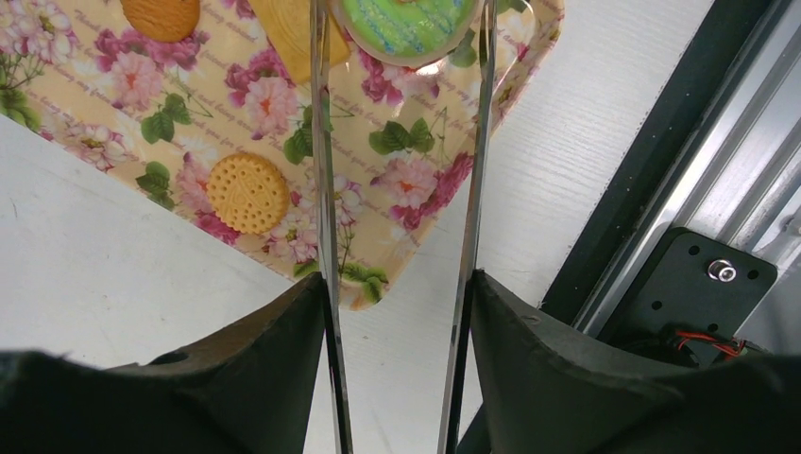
> Locate the biscuit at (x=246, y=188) relative to the gripper fingertips. Express the answer as x, y, z in mm on the camera axes x forward, y left, z up.
(88, 89, 42)
